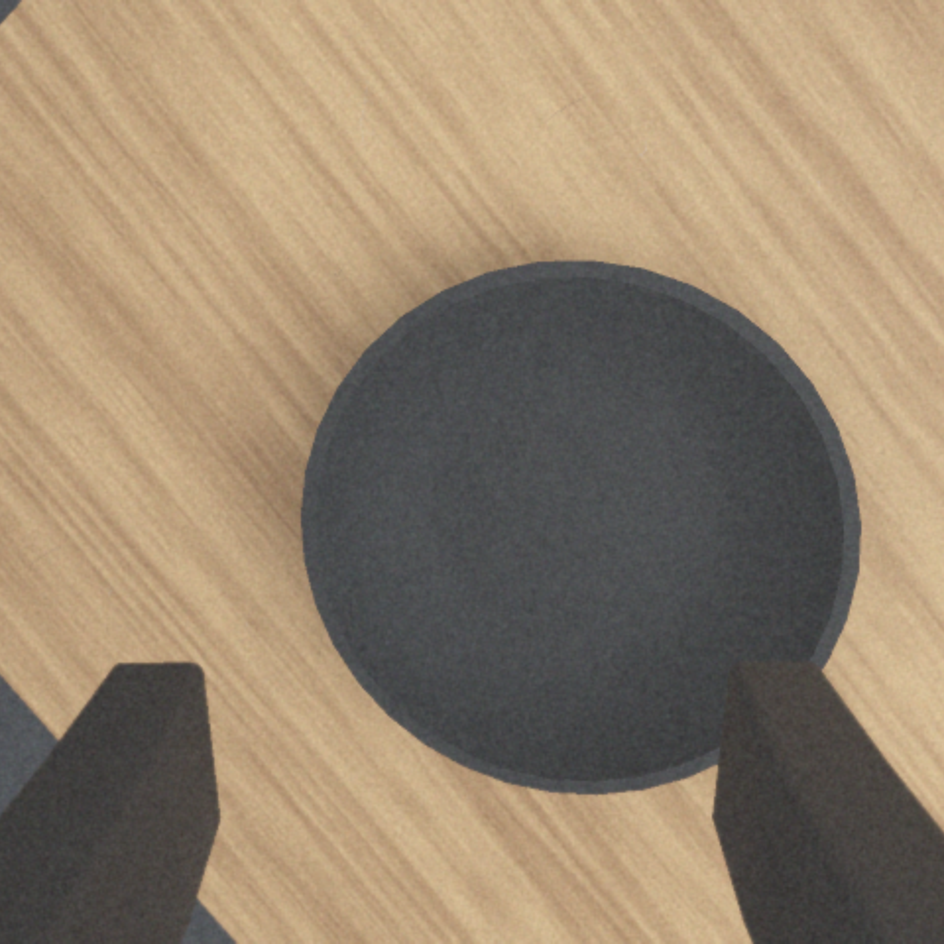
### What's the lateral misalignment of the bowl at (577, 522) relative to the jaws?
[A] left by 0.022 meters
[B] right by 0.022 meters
B

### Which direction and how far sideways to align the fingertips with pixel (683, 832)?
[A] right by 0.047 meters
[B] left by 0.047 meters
A

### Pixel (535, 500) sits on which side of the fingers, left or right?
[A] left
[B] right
B

